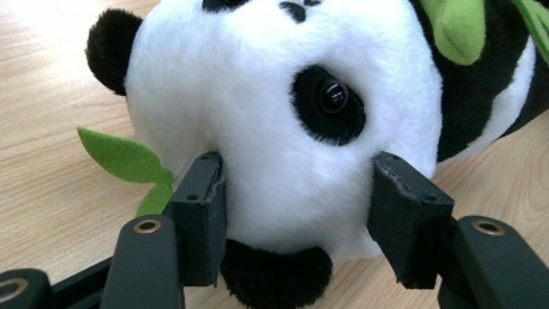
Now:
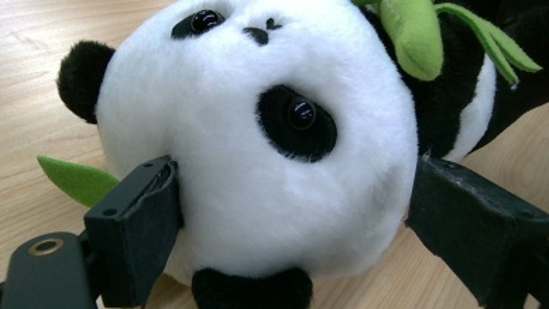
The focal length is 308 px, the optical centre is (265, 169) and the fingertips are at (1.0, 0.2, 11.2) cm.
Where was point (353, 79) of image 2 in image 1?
[388, 62]
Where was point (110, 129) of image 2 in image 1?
[142, 102]
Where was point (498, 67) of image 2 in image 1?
[542, 52]
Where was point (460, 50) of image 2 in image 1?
[503, 32]
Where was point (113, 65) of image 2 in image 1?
[142, 36]
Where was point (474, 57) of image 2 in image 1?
[517, 40]
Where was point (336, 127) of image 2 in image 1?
[365, 112]
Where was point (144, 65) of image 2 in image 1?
[177, 38]
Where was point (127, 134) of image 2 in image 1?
[161, 109]
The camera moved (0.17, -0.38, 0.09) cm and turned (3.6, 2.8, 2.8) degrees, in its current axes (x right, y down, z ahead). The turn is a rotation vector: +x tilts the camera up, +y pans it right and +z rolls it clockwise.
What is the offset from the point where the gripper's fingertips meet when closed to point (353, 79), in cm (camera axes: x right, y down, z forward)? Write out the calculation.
Match in image 1: (388, 62)
Lens distortion: too large to triangulate
Estimated depth ≈ 9.8 cm
Right of the camera = (x - centre x) * depth / focal length = (353 - 265) * 9.8 / 308 = 2.8 cm
Down from the camera = (y - centre y) * depth / focal length = (79 - 169) * 9.8 / 308 = -2.9 cm
Offset = (right, down, depth) - fingertips = (2.8, -2.9, 9.8) - (1.0, 0.2, 11.2) = (1.8, -3.1, -1.4) cm
Between the fingers? no
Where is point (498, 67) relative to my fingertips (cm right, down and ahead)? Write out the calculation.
Match in image 1: (542, 52)
Lens distortion: small
Without the rotation = (542, 52) rotated by (-3.6, -2.8, -2.8) degrees = (505, 66)
Disparity in x = 505 - 498 = 7 px, too small to triangulate
Estimated depth ≈ 11.2 cm
Right of the camera ≈ 8.6 cm
Down from the camera ≈ -3.8 cm
Offset = (right, down, depth) - fingertips = (8.6, -3.8, 11.2) - (1.0, 0.2, 11.2) = (7.6, -4.0, 0.0) cm
Between the fingers? no
